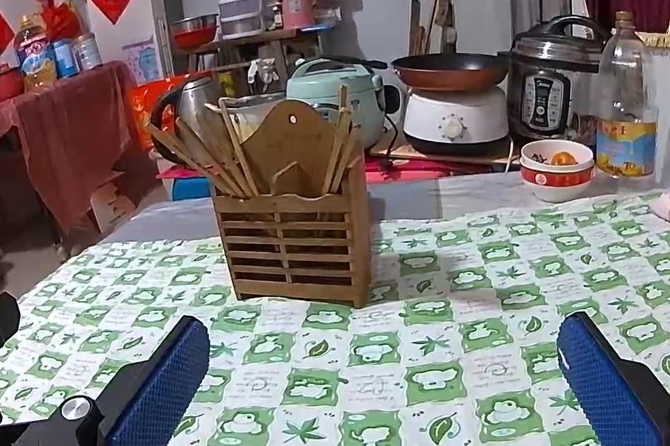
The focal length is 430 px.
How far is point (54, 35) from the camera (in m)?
1.967
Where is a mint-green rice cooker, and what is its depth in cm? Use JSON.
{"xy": [314, 84], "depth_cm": 84.4}
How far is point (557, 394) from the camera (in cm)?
26.6
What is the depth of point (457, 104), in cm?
80.7
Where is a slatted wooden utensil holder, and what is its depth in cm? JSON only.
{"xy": [287, 246], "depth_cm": 40.7}
